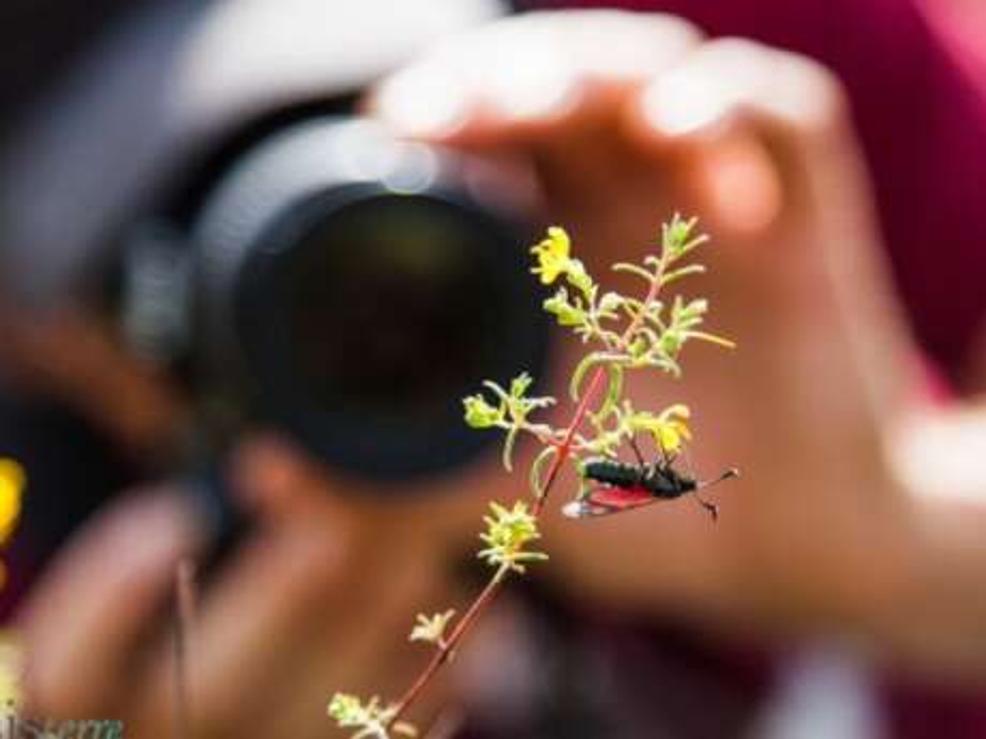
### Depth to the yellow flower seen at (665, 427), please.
333mm.

